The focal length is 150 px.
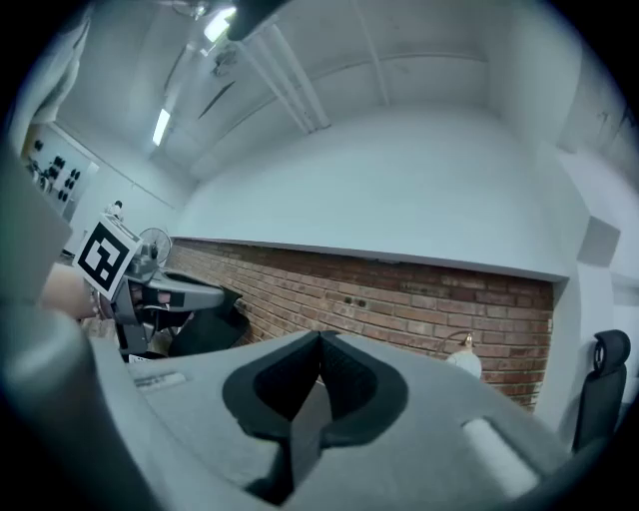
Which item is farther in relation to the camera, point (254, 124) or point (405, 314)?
point (254, 124)

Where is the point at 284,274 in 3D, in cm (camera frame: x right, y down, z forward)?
(-24.9, 13.6, 98.2)

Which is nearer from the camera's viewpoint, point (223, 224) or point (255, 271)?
point (255, 271)

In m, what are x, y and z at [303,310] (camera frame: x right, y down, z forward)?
(-0.105, 0.323, 0.828)

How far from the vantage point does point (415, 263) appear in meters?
0.675

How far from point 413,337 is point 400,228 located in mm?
502

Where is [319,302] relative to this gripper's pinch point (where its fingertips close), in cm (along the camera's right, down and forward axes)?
(-0.1, 21.4, 70.0)

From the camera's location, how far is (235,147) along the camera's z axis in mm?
2090

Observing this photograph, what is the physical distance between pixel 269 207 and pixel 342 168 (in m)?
0.635

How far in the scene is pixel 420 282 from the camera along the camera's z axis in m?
0.635

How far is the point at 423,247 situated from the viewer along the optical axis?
0.566 m

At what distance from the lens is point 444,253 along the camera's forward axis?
1.702 feet

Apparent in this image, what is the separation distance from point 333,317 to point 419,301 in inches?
16.79

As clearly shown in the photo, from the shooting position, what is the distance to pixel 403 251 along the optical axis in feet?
1.963

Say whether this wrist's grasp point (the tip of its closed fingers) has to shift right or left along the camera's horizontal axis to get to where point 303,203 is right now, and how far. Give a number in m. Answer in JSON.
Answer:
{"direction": "left", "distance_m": 0.117}

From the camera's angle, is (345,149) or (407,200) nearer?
(407,200)

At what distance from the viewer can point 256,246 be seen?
1.119 metres

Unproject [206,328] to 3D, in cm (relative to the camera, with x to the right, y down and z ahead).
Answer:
(-79.8, 51.5, 83.0)

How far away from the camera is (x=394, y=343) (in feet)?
1.906

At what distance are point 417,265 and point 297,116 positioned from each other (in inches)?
69.23

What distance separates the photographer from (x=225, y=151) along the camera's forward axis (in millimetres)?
2196

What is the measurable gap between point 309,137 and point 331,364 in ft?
6.165

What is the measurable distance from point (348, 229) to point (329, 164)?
628 mm

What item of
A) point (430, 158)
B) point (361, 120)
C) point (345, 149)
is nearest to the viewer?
point (430, 158)

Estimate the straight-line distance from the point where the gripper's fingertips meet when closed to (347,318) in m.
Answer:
0.678

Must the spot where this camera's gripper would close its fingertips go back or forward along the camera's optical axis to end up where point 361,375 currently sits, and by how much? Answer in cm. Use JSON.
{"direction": "back", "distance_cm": 4.5}

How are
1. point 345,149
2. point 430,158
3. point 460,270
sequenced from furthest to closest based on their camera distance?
point 345,149, point 430,158, point 460,270
